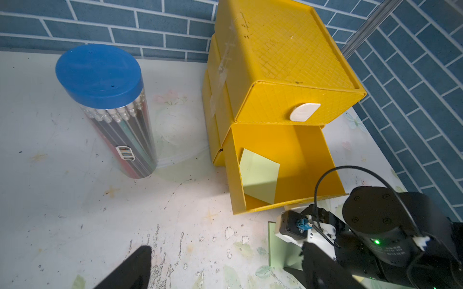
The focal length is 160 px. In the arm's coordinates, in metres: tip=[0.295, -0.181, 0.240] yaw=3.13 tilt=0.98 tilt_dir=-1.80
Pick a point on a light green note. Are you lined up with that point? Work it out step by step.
Light green note: at (259, 175)
Going straight down, the gripper lands at: (187, 245)
Gap right in the picture ≈ 0.109 m
Gap up in the picture ≈ 0.105 m
Picture right, in the arm's axes = (cos(yaw), sin(yaw)) = (cos(3.13), sin(3.13)) = (-1.000, 0.012)
Picture up, in the arm's axes = (-sin(yaw), cos(yaw)) = (-0.012, -1.000)
Move = gap right × picture right + gap up × picture up = 0.109 × (-1.000, 0.012) + 0.105 × (-0.012, -1.000) = (-0.110, -0.104) m
New position = tip + move = (0.295, -0.181) + (-0.110, -0.104) = (0.185, -0.285) m
Length of the move = √((-0.110)² + (-0.104)²) = 0.151 m
Lined up (within 0.02 m)? 0.151 ≥ 0.02, so no
